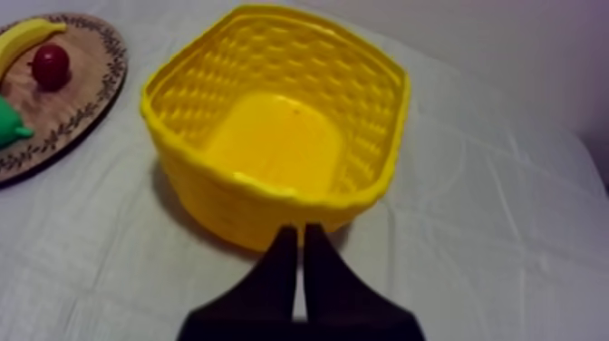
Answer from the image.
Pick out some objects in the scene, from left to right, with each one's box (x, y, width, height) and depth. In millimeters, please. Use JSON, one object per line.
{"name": "round wooden tray", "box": [0, 13, 128, 174], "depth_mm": 288}
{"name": "white tablecloth", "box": [0, 0, 609, 341], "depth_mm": 393}
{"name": "red cherry tomato", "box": [31, 44, 39, 47], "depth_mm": 290}
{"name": "yellow plastic basket", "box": [141, 5, 269, 245], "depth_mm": 382}

